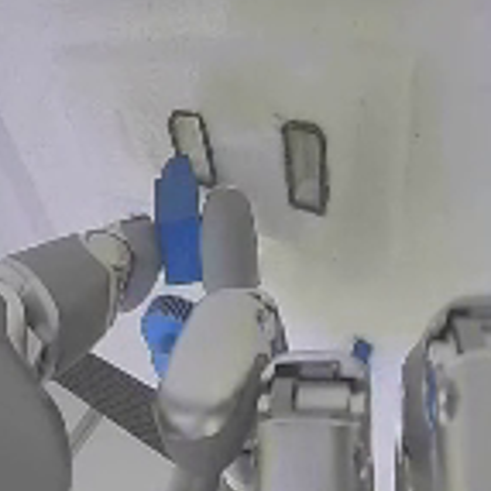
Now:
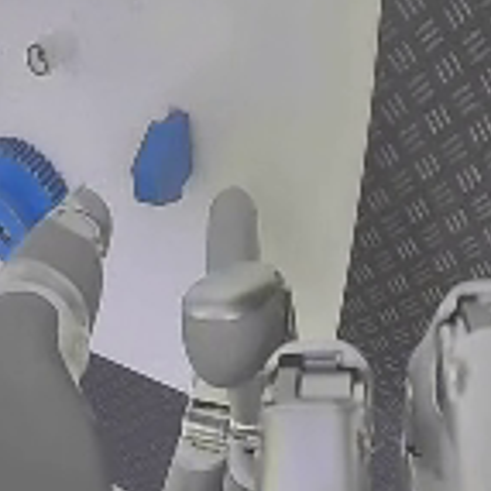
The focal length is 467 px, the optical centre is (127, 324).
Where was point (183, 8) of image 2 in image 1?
[385, 297]
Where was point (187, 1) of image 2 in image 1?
[390, 294]
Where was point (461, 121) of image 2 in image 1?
out of view
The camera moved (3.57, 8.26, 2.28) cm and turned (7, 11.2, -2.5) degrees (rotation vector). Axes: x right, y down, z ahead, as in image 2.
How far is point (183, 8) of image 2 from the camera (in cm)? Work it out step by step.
Match in image 1: (385, 297)
Lens distortion: too large to triangulate
Depth ~ 11.7 cm
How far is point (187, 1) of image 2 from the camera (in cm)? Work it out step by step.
Match in image 1: (390, 294)
Lens distortion: too large to triangulate
Depth ~ 11.5 cm
